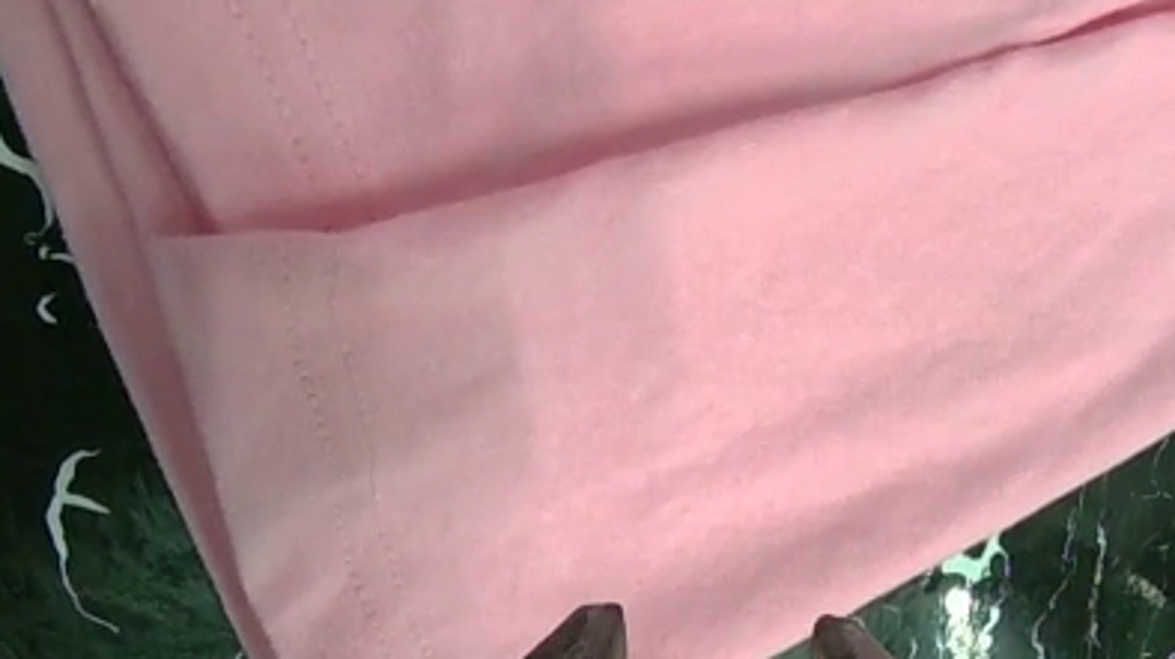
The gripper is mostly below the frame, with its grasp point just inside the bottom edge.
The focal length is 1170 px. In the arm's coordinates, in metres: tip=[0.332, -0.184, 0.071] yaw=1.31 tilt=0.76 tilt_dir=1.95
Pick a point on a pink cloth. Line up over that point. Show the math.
Pink cloth: pixel (657, 189)
Where the gripper would land: (522, 497)
Gap right in the image ≈ 0.023 m
Gap up in the image ≈ 0.047 m
Image right, in the arm's axes = (cos(yaw), sin(yaw)) = (cos(1.31), sin(1.31)) = (0.258, 0.966)
Image up, in the arm's axes = (-sin(yaw), cos(yaw)) = (-0.966, 0.258)
Move = gap right × image right + gap up × image up = 0.023 × (0.258, 0.966) + 0.047 × (-0.966, 0.258) = (-0.039, 0.034) m
Goal = tip + move = (0.332, -0.184) + (-0.039, 0.034) = (0.293, -0.150) m
Distance to move = √((-0.039)² + 0.034²) = 0.052 m
Lined up before the move (within 0.02 m)? 0.052 ≥ 0.02, so no
